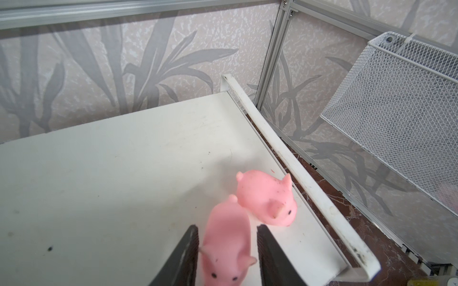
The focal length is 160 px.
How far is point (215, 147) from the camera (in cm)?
16.0
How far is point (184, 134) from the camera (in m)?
0.166
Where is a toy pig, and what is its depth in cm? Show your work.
Pixel: (264, 194)
Edge pixels: (237, 194), (295, 201)
Size in the image = sqrt((295 - 237)**2 + (201 - 194)**2) = 58 px
Physical size ~ 4.1 cm
Distance = focal length * physical size / size in the image = 160 * 4.1 / 58 = 11.3 cm
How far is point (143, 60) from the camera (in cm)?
34.7
